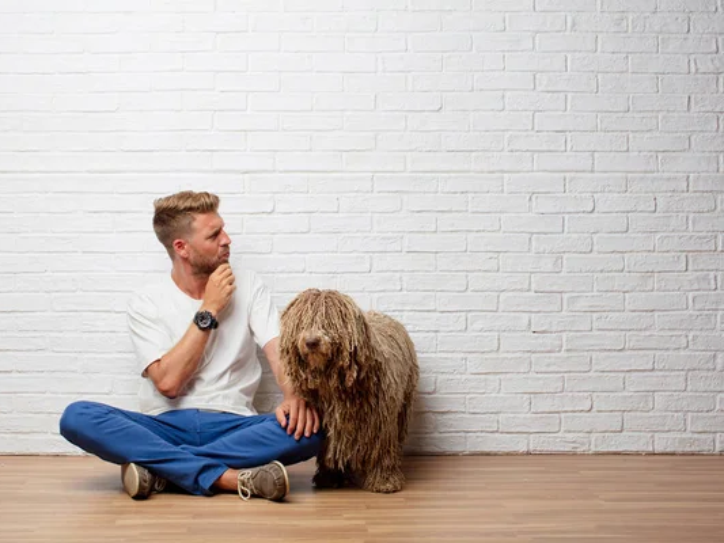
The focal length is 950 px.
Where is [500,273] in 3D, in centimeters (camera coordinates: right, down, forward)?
(55, 1, 373)

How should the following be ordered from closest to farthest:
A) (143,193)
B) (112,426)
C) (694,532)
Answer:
(694,532) < (112,426) < (143,193)

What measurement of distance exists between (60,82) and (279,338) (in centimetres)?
146

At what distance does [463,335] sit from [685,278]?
91cm

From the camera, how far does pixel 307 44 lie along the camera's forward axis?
371 cm

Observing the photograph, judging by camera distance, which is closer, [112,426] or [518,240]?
[112,426]

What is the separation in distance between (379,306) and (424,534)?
1400 millimetres

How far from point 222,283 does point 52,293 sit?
84cm

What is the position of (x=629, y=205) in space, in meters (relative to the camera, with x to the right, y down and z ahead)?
(1.06, -0.26, 3.75)

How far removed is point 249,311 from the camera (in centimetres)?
339

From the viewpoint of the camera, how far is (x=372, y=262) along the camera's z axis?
12.2 feet

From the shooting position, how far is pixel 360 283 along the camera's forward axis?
12.2 feet

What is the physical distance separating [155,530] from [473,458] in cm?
154

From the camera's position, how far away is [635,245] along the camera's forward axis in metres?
3.75

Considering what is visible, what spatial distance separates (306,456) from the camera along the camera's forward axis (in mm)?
3079

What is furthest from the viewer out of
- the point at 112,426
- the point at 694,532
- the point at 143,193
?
the point at 143,193

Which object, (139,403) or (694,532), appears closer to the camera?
(694,532)

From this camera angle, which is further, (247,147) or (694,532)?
(247,147)

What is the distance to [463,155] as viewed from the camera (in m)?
3.73

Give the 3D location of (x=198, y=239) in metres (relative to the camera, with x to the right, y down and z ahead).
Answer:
(-0.57, -0.11, 3.32)

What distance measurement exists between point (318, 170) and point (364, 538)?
173 centimetres

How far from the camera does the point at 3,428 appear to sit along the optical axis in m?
3.66

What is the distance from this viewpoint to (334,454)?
305 centimetres
